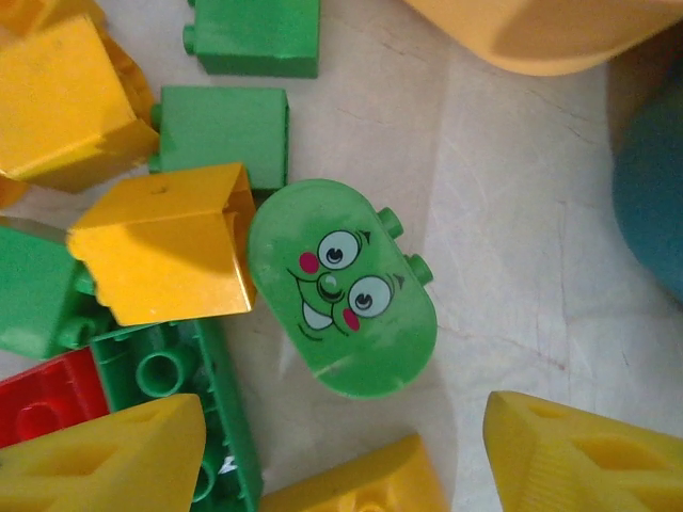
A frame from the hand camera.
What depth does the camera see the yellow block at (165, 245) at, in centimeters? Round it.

Estimated at 10 centimeters.

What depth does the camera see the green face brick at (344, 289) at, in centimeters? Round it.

Estimated at 11 centimeters.

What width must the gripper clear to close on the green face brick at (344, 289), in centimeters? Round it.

About 4 centimeters, judging by the image.

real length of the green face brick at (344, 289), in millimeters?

62 millimeters, roughly.

